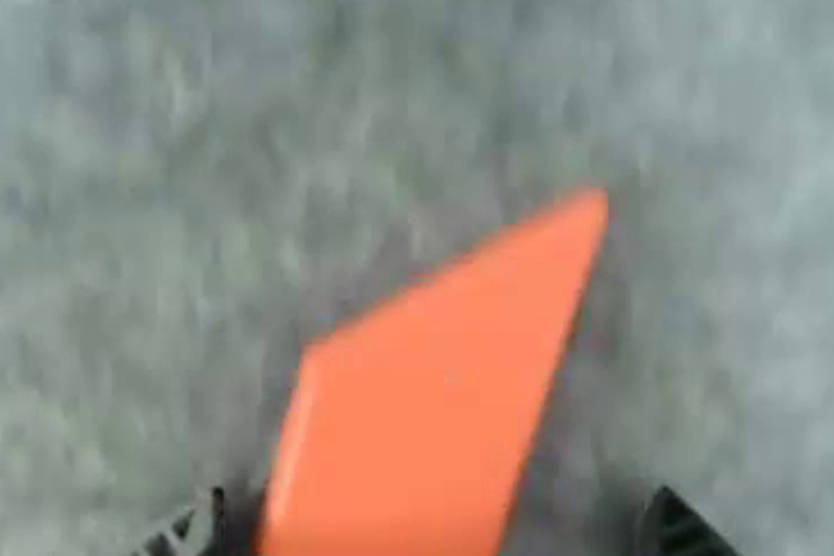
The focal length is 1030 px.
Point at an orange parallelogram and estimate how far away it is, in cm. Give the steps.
Location: (413, 415)
Opposite edges: (282, 434), (509, 510)
Size in the image = √((509 - 282)² + (510 - 434)²) = 239 px
Physical size ≈ 2.7 cm
Distance = focal length × physical size / size in the image = 1030 × 2.7 / 239 = 11.6 cm
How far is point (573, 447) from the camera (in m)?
0.121
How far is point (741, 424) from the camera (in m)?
0.121
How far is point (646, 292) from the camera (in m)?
0.118
